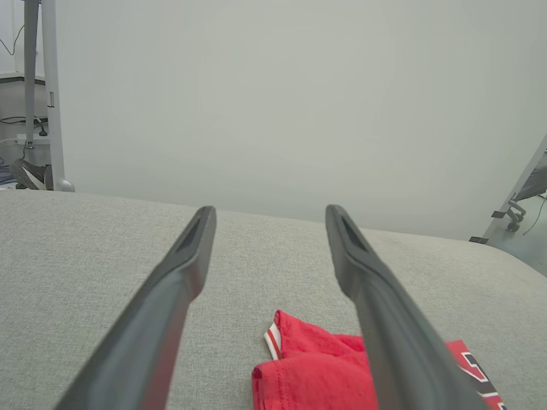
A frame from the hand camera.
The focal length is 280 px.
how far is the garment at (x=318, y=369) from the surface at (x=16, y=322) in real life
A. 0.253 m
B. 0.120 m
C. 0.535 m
A
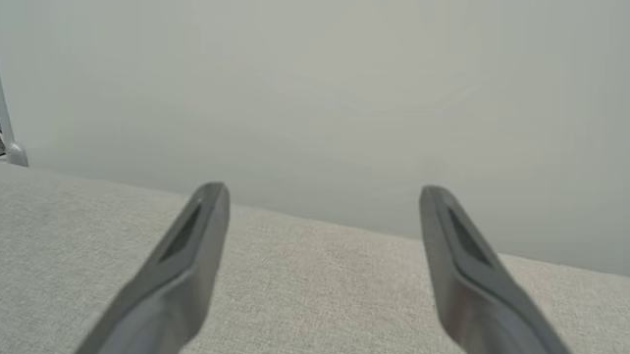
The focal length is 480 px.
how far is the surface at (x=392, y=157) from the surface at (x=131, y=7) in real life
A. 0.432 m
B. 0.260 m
A
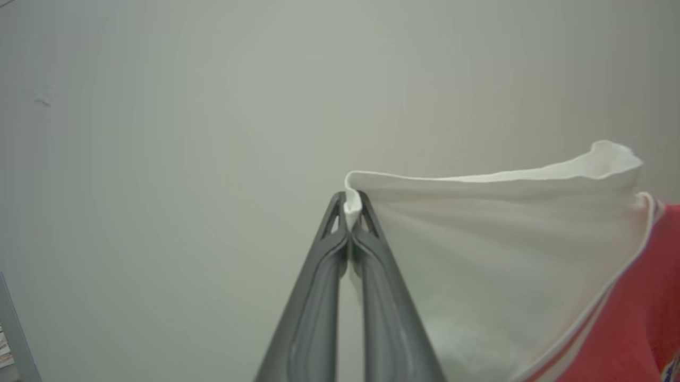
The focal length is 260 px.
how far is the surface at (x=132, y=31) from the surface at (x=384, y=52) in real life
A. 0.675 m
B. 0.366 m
B
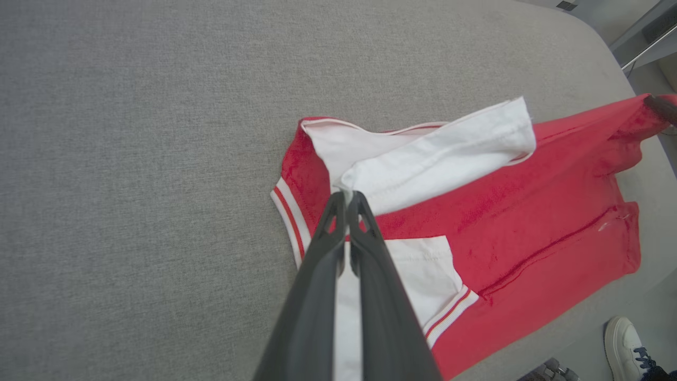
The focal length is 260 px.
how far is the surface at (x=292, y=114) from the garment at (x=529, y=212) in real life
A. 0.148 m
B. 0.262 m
B
